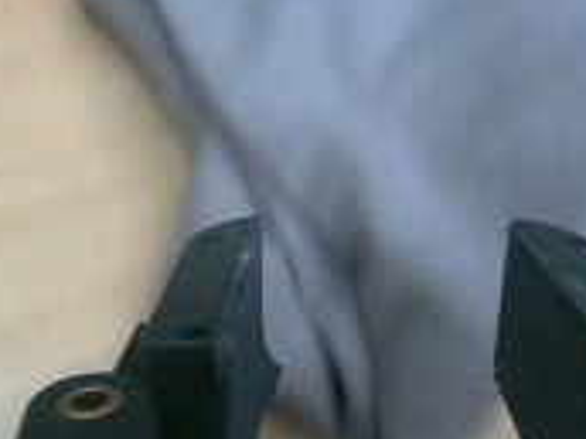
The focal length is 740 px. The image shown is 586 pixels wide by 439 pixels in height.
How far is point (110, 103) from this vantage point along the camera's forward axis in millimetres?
201

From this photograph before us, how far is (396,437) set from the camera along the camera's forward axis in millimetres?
142

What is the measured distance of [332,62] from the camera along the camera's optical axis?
176mm

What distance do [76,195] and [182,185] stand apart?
0.025 meters

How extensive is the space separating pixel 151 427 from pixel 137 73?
0.516 ft

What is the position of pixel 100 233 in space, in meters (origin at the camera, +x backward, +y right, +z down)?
(-0.175, -0.045, 0.003)

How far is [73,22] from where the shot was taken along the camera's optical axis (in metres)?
0.219

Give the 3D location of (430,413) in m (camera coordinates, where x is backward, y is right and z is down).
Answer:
(-0.131, 0.025, 0.035)

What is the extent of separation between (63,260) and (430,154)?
8.6 centimetres

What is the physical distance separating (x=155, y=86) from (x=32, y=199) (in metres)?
0.047

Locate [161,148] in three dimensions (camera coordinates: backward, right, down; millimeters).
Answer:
(-192, -33, -18)

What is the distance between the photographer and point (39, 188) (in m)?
0.182

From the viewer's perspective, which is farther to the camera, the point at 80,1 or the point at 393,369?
the point at 80,1

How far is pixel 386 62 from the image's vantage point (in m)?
0.177

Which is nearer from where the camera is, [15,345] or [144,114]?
[15,345]

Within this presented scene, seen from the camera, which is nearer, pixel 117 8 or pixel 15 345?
pixel 15 345

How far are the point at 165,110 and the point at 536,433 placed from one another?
14.3 cm

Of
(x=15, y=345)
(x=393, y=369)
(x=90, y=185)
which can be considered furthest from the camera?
(x=90, y=185)

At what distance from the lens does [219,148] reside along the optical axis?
17.3cm

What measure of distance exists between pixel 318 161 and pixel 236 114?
2.4 centimetres

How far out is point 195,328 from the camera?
2.96 inches

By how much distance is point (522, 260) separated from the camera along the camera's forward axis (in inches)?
3.50

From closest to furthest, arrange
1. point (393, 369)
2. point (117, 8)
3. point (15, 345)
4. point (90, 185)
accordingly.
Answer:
point (393, 369)
point (15, 345)
point (90, 185)
point (117, 8)
